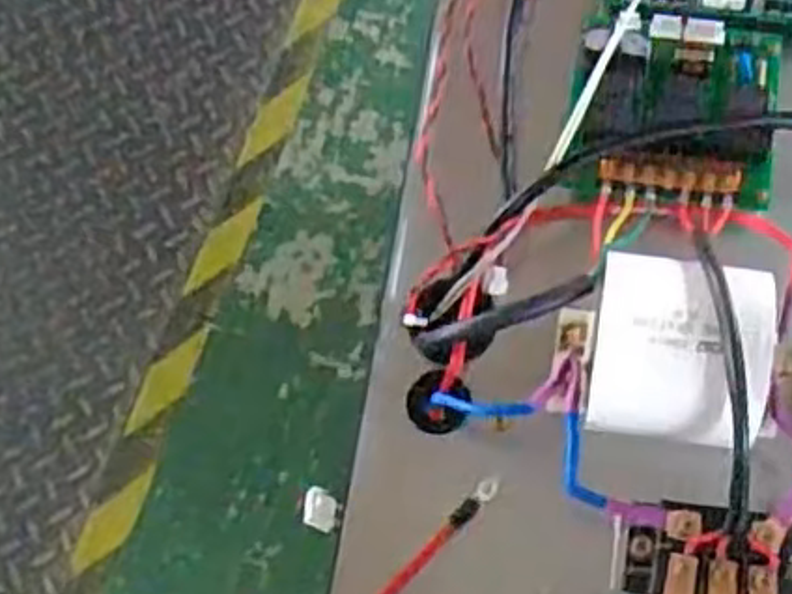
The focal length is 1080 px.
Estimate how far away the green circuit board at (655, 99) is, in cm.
51.9
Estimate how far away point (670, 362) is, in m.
0.43
